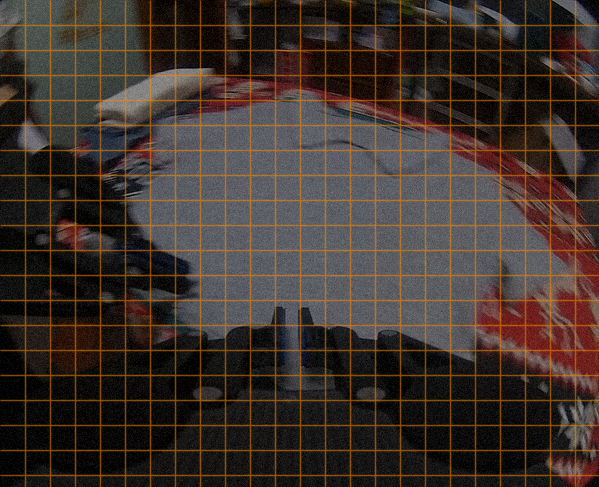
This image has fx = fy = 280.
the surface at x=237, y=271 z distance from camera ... 23.1 cm.
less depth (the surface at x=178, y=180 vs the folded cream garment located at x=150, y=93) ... The surface at x=178, y=180.
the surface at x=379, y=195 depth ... 29.5 cm.
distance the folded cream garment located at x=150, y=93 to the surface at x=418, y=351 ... 52.4 cm.
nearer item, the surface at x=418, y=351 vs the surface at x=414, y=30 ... The surface at x=418, y=351.
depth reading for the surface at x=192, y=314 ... 20.5 cm.
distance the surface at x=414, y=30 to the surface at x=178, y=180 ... 118.2 cm.
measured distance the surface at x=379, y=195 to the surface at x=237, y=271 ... 17.6 cm.
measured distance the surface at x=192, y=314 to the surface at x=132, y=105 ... 38.1 cm.
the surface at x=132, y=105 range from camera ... 36.9 cm.
